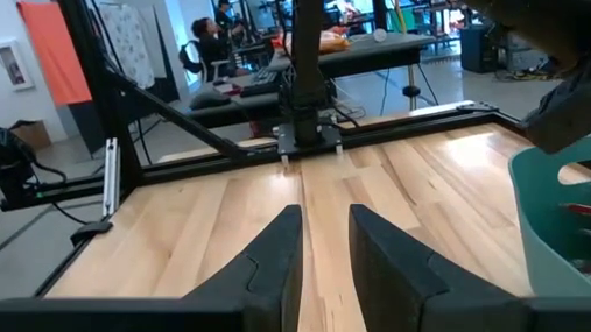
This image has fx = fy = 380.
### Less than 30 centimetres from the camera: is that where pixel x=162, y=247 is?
no

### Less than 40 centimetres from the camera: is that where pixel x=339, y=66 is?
no

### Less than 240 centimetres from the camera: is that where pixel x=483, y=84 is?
no

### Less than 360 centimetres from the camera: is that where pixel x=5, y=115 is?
no

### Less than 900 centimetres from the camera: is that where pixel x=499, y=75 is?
yes

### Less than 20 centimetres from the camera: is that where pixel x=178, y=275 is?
no

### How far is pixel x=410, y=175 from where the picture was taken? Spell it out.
fifty-nine centimetres

